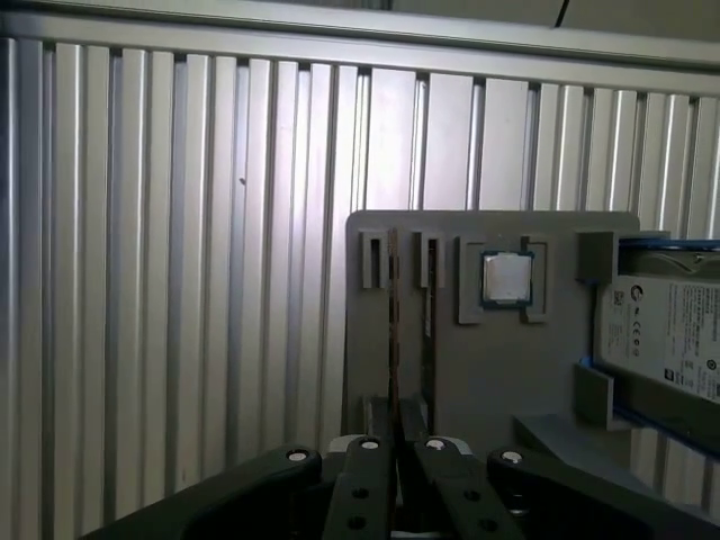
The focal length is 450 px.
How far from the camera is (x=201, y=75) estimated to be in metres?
0.286

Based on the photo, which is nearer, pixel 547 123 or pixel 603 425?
pixel 603 425

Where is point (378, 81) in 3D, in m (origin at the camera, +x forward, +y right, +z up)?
(0.294, 0.012, 0.129)

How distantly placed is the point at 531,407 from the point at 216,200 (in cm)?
25.8

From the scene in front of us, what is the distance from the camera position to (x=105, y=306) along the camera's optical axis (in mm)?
290

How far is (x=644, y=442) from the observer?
1.077ft

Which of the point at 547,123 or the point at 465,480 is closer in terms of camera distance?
the point at 465,480

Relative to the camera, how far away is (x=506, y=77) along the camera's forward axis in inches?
11.87

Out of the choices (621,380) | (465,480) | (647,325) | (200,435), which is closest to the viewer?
(465,480)

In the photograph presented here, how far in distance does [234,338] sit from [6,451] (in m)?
0.167

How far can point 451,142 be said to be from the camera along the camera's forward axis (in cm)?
30.1

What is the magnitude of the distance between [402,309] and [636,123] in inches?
8.46

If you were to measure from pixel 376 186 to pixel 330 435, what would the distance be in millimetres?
173

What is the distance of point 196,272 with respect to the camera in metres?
0.293

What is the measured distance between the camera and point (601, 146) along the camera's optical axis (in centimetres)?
30.9

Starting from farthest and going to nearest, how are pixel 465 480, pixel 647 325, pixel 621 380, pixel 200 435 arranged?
pixel 200 435 → pixel 621 380 → pixel 647 325 → pixel 465 480

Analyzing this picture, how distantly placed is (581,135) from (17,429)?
43.1 cm

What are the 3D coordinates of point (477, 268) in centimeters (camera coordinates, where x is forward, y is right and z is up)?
(29.0, 7.6, 0.5)

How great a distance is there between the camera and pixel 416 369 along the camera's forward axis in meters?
0.301

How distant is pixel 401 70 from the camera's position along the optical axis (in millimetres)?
297

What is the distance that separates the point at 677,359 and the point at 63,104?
1.291 ft

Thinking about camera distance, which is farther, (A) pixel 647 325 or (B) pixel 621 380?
(B) pixel 621 380

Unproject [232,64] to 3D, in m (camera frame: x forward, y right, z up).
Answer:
(0.287, -0.084, 0.137)
